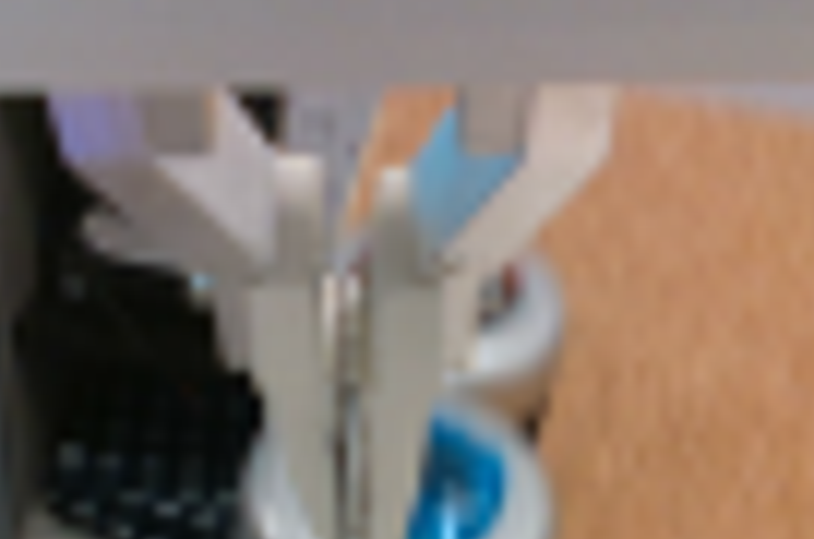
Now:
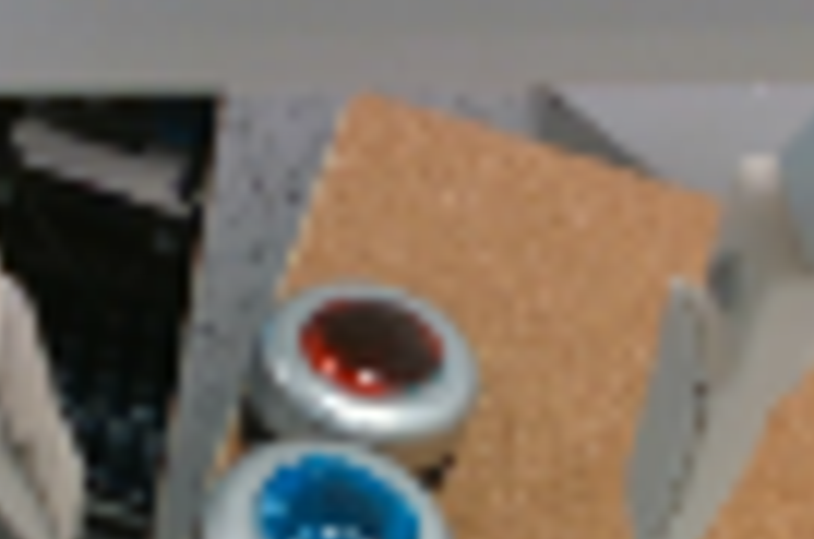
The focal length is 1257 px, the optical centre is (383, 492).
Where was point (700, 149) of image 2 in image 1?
hidden
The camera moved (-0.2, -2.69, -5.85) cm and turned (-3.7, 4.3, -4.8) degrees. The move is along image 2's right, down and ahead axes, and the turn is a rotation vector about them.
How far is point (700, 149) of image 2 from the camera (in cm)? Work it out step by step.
Same point in image 1: hidden, so can't triangulate
Depth by eye ≈ 101.9 cm
